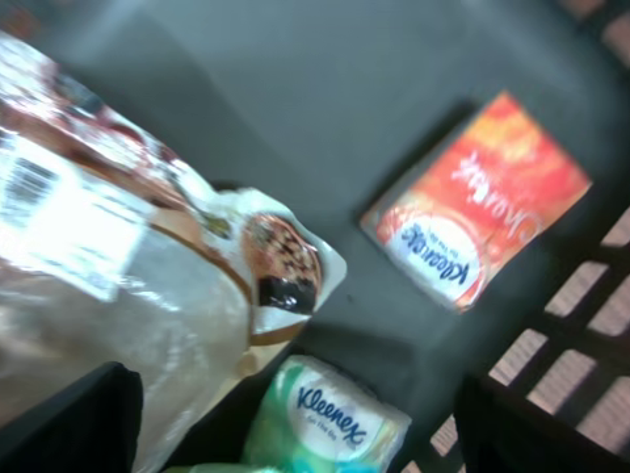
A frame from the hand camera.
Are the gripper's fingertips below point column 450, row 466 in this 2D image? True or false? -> false
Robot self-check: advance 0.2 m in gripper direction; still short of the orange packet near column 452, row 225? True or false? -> false
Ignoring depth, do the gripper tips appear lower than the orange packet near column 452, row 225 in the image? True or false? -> true
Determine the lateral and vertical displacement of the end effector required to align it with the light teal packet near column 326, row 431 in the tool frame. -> right 0.013 m, then down 0.064 m
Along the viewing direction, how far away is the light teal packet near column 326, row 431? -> 0.160 m
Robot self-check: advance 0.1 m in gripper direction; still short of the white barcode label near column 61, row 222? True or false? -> false
